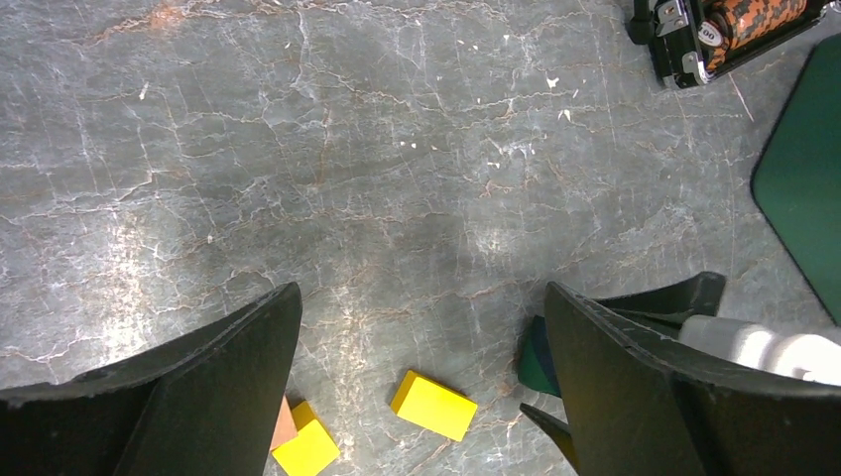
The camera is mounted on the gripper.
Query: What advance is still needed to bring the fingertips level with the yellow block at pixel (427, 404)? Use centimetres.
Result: 0.5 centimetres
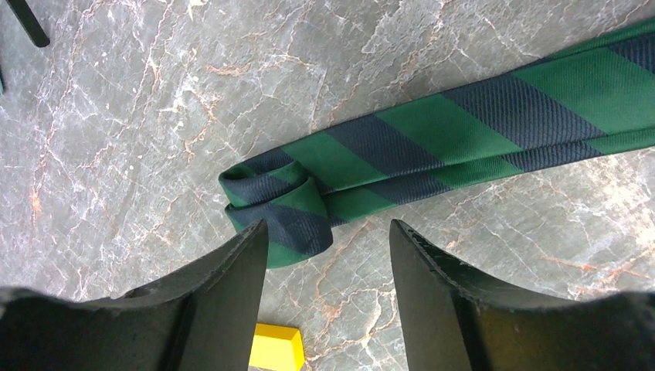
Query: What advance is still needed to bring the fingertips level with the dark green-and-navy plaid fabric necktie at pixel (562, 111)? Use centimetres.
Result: 2.2 centimetres
